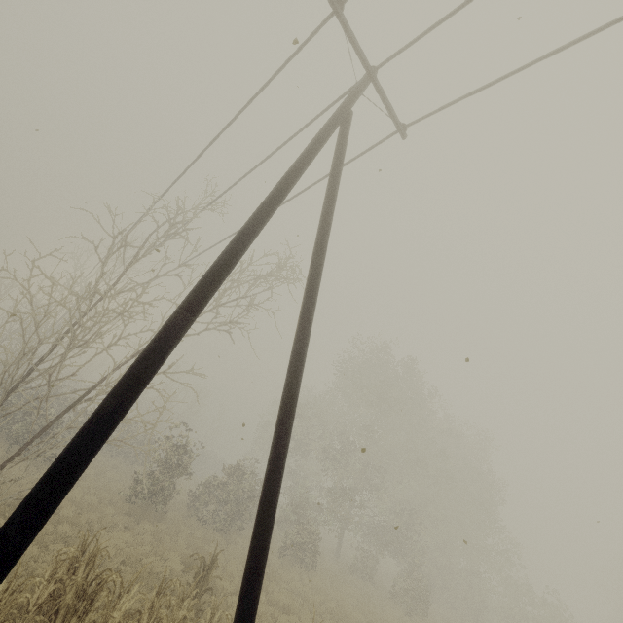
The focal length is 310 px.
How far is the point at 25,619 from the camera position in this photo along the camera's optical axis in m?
5.80

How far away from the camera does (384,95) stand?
6.79 m

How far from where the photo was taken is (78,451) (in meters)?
2.79

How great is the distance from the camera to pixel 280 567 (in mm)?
16641

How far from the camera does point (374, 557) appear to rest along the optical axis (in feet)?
72.7

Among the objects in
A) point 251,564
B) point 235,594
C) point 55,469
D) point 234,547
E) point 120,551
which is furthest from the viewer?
point 234,547

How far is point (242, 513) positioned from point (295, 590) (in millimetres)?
5009

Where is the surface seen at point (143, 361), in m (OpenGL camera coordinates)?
(-1.74, -0.52, -3.22)

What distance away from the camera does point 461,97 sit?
6.24 meters

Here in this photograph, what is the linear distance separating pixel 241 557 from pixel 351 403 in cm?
1589

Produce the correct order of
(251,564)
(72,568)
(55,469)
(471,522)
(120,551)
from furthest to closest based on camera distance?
1. (471,522)
2. (120,551)
3. (72,568)
4. (251,564)
5. (55,469)

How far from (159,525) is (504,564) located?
87.3ft

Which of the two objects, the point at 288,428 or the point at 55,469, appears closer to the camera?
the point at 55,469

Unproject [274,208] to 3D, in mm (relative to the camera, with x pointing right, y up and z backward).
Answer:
(-536, 1509, -4578)

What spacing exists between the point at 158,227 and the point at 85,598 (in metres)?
9.28

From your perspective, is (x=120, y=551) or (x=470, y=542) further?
(x=470, y=542)

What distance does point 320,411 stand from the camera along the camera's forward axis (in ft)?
96.4

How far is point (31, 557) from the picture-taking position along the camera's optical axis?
26.8 ft

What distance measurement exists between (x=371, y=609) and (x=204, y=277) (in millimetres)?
20820

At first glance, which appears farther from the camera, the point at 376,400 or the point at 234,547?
the point at 376,400

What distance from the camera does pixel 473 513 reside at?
2491 cm

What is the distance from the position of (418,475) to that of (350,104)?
27751 mm
